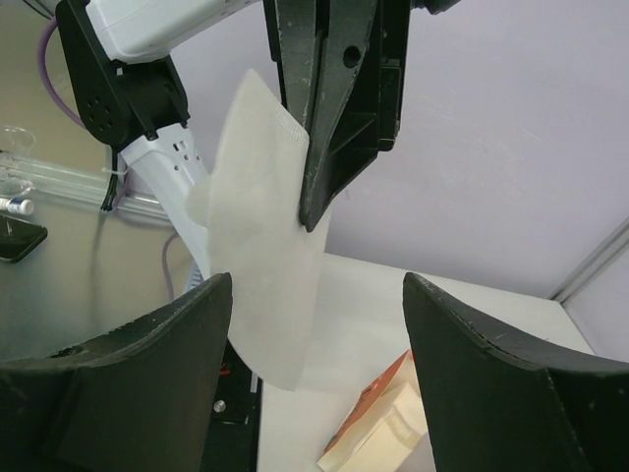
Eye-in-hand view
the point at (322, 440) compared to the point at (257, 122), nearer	point at (257, 122)
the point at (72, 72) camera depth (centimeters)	35.9
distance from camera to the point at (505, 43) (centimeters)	59.1
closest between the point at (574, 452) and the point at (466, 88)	point at (574, 452)
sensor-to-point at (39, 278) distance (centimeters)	53.1
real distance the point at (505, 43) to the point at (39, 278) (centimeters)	77.1
